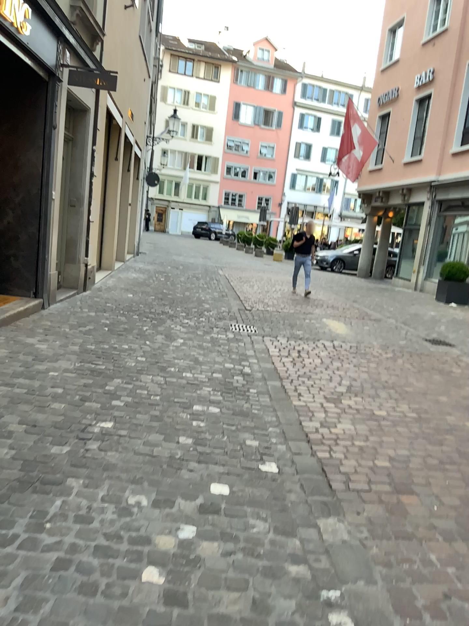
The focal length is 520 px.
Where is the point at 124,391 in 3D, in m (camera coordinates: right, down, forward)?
(-0.80, 0.62, 3.80)

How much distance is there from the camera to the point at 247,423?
11.8 ft

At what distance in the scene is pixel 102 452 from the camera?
2.80 metres

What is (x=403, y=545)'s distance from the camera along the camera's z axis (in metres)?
2.29

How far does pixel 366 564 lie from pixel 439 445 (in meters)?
1.47

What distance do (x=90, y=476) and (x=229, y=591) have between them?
0.95 metres

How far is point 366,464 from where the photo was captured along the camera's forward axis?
10.2ft

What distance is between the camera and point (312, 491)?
2752mm

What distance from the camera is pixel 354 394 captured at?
4.52 m

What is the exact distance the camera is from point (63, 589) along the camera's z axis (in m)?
1.75

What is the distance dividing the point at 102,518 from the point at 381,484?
1532mm

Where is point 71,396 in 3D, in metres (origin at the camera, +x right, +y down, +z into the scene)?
(-1.10, 0.61, 3.53)

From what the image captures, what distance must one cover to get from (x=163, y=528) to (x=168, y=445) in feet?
2.79

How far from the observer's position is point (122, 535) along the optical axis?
6.89 ft

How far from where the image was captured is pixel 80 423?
3.12 meters

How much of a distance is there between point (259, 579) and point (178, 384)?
2313 mm

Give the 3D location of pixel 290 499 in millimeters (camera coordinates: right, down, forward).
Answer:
(290, 978, 2643)
